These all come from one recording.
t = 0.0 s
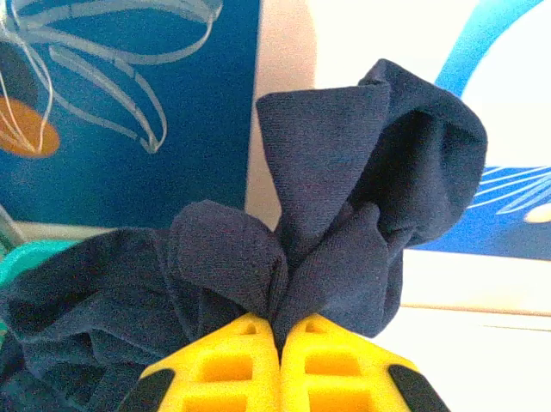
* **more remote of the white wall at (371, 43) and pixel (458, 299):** Pixel (458, 299)
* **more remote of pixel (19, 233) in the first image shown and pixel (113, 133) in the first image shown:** Pixel (19, 233) in the first image shown
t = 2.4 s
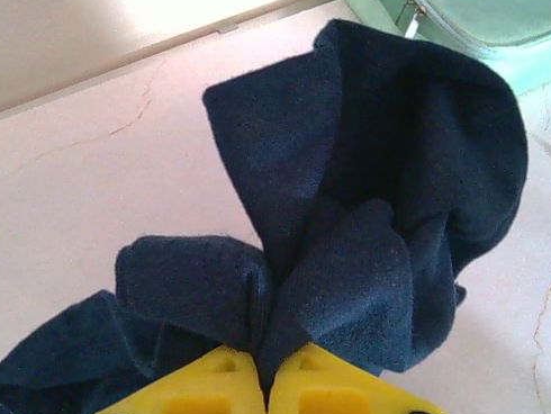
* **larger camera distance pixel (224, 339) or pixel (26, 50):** Pixel (26, 50)
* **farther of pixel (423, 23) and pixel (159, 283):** Pixel (423, 23)
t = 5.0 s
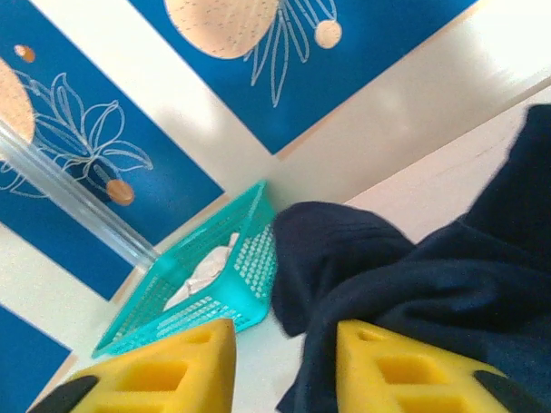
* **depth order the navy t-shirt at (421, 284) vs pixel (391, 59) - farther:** Pixel (391, 59)
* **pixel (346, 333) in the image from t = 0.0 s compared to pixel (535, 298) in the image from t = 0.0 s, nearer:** Pixel (346, 333) in the image from t = 0.0 s
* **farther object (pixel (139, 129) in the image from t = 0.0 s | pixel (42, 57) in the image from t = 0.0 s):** Pixel (139, 129) in the image from t = 0.0 s
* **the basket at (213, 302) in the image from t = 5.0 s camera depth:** 45.4 cm
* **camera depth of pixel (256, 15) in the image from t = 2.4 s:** 53.2 cm
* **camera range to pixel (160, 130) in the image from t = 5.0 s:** 61.8 cm
